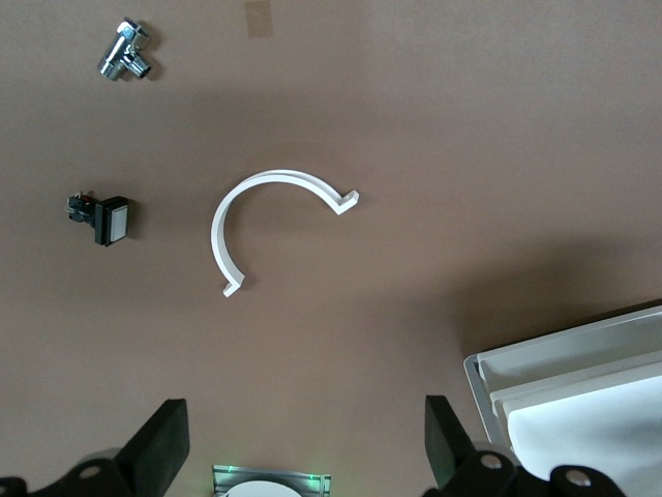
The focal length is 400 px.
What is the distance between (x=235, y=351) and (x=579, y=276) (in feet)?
1.451

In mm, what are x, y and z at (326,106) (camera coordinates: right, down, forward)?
(-8, -146, 399)

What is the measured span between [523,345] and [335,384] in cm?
25.3

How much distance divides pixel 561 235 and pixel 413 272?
170 mm

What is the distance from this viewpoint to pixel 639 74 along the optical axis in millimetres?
374

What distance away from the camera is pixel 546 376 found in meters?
0.499

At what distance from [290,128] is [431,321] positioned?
28.8 centimetres

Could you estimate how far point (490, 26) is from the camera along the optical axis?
362 millimetres

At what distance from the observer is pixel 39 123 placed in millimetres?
419

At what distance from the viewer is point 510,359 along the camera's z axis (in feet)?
1.664

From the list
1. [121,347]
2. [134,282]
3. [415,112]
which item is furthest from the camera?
[121,347]

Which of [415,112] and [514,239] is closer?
[415,112]

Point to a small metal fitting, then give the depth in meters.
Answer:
(127,52), 0.374 meters

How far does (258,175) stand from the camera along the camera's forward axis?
428mm

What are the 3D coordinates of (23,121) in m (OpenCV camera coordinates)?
(-0.328, -0.138, 0.419)

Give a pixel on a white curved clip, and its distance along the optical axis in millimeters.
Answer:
(220, 230), 455 millimeters

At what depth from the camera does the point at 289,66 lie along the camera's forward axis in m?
0.385

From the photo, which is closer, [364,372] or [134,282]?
[134,282]

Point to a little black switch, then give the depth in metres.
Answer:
(103, 221), 0.432 metres

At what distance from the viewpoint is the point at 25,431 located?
632mm
